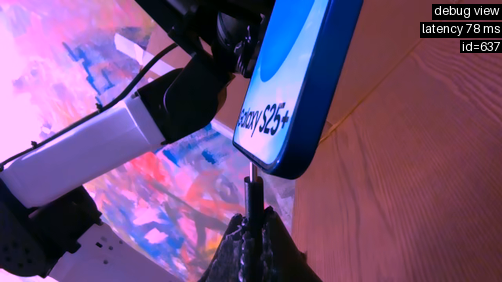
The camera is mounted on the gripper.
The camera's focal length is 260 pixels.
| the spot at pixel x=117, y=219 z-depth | 125.3 centimetres. |
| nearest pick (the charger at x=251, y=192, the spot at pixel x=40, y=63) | The charger at x=251, y=192. |
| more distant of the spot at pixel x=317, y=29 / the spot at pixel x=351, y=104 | The spot at pixel x=351, y=104. |
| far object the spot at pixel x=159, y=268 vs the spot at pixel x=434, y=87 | The spot at pixel x=434, y=87. |
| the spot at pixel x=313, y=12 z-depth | 6.4 centimetres. |
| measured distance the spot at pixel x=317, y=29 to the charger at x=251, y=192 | 5.6 centimetres. |
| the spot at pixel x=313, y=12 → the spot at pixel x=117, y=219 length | 142.8 centimetres. |
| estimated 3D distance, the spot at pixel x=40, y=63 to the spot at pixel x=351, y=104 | 106.5 centimetres. |
